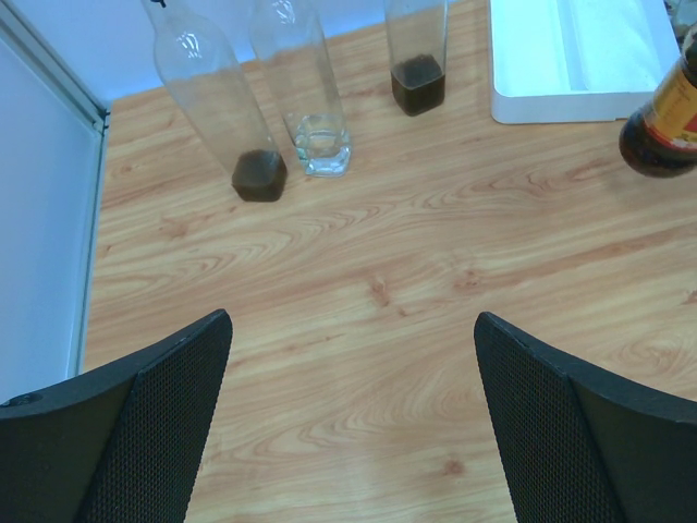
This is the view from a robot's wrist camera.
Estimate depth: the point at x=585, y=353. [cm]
about 36.9 centimetres
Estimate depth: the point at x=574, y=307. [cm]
about 38.9 centimetres
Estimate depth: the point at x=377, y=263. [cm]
about 44.3 centimetres
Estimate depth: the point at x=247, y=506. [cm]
about 35.9 centimetres
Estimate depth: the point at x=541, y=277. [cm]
about 40.7 centimetres
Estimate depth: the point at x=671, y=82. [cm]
about 30.8 centimetres
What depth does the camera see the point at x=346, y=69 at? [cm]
about 58.8 centimetres
